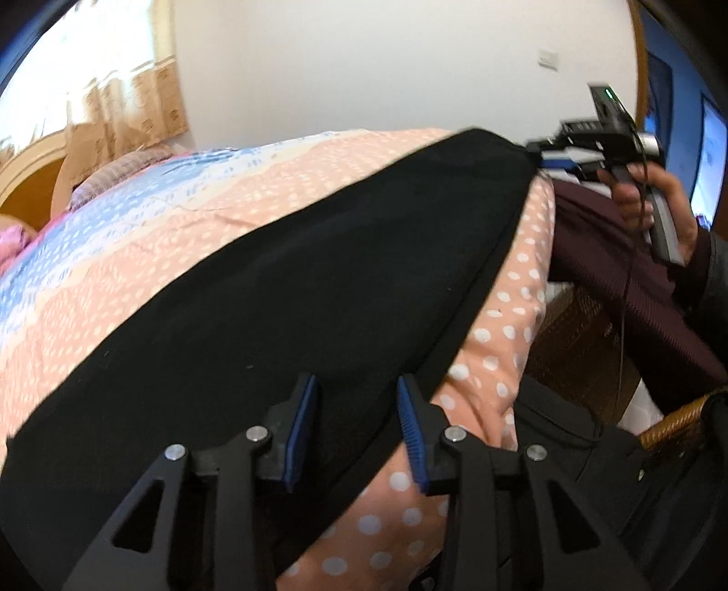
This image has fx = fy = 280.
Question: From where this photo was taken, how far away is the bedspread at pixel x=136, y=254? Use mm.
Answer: approximately 256 millimeters

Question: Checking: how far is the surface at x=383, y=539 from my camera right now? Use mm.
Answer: approximately 90 millimeters

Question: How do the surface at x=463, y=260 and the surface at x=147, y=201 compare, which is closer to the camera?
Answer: the surface at x=463, y=260

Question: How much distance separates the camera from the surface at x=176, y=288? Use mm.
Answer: approximately 152 millimeters

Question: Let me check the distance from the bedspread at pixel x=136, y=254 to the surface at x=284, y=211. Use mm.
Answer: approximately 199 millimeters

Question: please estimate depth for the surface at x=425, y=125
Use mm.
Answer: approximately 1033 millimeters

